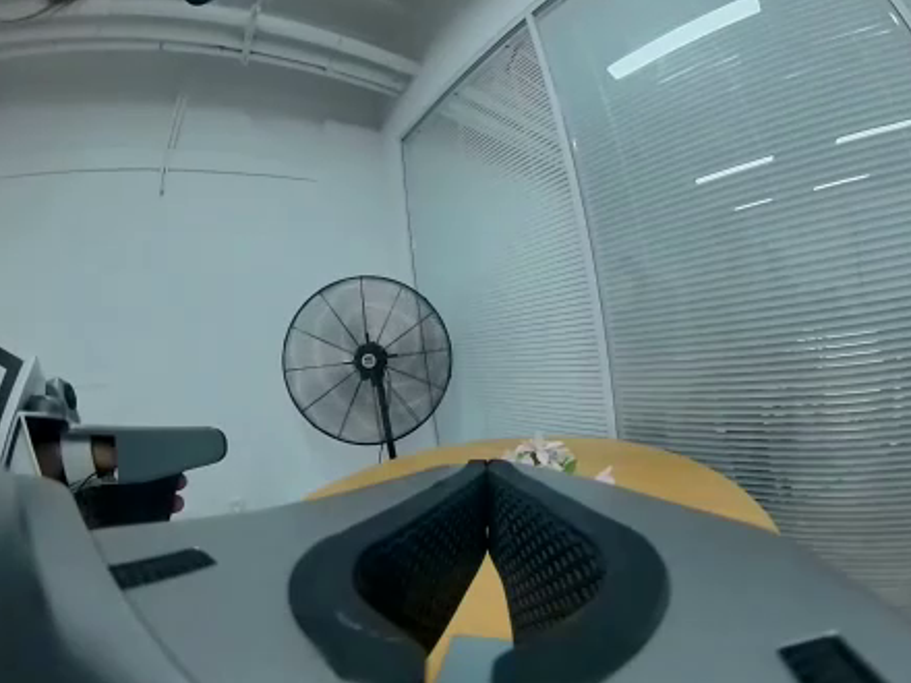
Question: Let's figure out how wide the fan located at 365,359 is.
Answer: Around 771 mm.

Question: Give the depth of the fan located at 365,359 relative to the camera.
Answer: Around 1395 mm.

